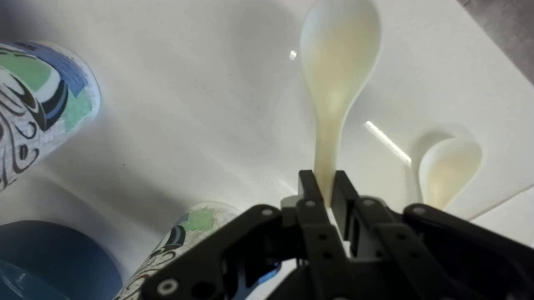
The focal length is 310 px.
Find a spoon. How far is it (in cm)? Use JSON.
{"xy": [449, 166], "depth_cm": 20.0}
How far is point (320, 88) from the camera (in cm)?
16.0
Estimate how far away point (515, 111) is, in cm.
18.1
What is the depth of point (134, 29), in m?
0.186
